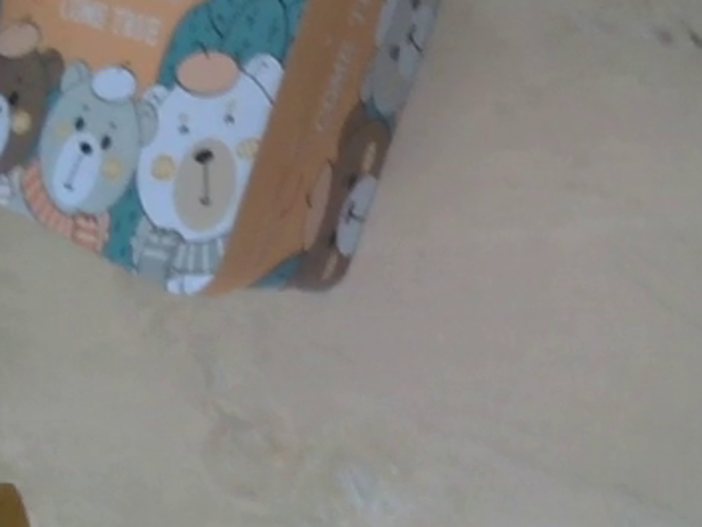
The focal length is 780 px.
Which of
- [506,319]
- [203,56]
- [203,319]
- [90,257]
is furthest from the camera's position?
[90,257]

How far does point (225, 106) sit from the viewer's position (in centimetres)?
21.4

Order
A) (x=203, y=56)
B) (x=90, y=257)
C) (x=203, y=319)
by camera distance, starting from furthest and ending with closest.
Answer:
(x=90, y=257) → (x=203, y=319) → (x=203, y=56)

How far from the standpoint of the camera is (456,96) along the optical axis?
0.26 metres

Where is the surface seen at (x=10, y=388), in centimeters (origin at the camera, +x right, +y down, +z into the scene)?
(-15.4, 5.7, 36.5)

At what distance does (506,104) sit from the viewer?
0.25 m

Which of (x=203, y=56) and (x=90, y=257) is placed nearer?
(x=203, y=56)

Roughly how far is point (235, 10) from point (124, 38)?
0.04 metres

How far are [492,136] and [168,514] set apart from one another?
0.19 m

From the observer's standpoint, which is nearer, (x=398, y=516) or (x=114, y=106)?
(x=114, y=106)

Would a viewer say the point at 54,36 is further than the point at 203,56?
Yes

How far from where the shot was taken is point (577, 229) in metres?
0.24

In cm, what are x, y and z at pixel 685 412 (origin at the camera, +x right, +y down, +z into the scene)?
(9.6, 4.3, 21.8)

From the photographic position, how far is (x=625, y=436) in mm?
226

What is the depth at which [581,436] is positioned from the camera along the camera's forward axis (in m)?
0.23

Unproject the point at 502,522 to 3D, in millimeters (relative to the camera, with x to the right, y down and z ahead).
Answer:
(48, 81, 244)

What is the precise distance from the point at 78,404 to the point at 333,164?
0.574 ft

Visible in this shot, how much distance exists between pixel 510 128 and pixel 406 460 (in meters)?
0.12

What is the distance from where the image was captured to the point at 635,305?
0.742 ft

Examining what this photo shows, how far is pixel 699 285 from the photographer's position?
21.7 centimetres

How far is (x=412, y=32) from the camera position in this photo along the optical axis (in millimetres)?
257

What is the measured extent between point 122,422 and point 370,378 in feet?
0.39

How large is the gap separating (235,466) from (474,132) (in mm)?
152
